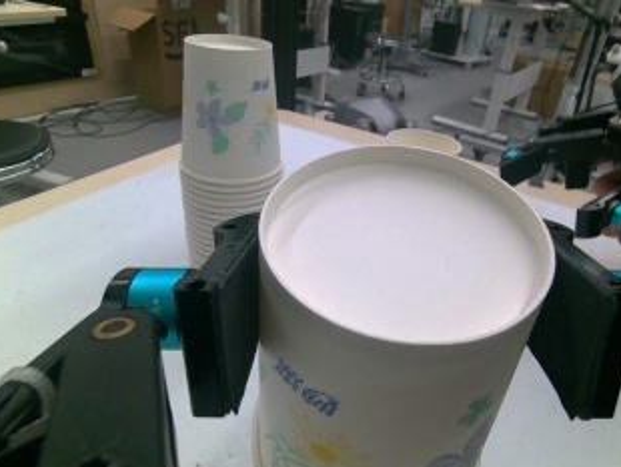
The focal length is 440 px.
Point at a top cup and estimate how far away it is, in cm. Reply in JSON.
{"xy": [229, 131], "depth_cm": 26.8}
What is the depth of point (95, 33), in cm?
236.2
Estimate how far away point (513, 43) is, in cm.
240.0
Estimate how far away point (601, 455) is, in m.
0.25
